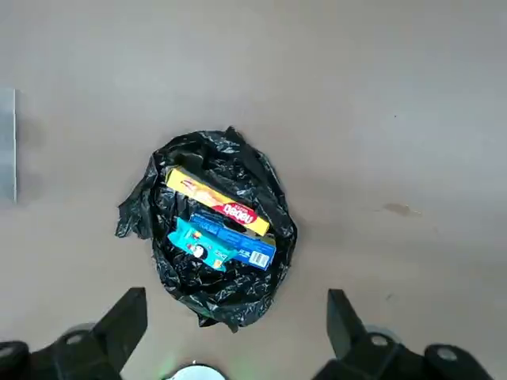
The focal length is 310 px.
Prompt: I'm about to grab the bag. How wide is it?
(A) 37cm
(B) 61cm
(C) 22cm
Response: (A)

